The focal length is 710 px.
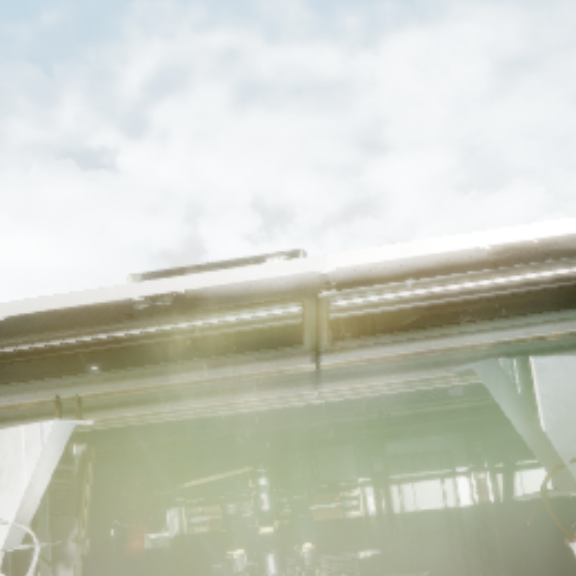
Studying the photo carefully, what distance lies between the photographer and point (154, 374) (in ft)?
16.4

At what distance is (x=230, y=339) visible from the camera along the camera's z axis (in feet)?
31.1

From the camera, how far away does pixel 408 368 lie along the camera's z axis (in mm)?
4540

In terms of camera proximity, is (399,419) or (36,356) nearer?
(36,356)

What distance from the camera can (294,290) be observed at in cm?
700

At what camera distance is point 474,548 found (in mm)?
11516

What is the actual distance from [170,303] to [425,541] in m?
6.97

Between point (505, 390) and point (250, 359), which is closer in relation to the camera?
point (505, 390)

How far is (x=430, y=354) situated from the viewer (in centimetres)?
462

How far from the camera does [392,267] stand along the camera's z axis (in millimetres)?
7081

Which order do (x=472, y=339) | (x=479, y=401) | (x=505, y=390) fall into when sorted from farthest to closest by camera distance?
(x=479, y=401) → (x=472, y=339) → (x=505, y=390)

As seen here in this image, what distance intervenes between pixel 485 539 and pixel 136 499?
697 cm

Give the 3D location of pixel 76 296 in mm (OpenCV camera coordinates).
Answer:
(-2342, 151, 7928)

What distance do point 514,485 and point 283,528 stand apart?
13.2 ft

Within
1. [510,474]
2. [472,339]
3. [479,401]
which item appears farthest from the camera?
[510,474]

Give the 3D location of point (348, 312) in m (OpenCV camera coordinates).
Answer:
(0.52, 0.25, 6.20)

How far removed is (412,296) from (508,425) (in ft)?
23.0

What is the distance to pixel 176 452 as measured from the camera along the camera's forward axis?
458 inches

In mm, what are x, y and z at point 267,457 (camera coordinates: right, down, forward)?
(-336, 2917, 11777)

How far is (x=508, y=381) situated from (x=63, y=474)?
116 inches

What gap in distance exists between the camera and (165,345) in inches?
376

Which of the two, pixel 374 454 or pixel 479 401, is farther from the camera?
pixel 374 454

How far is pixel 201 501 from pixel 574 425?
1020cm
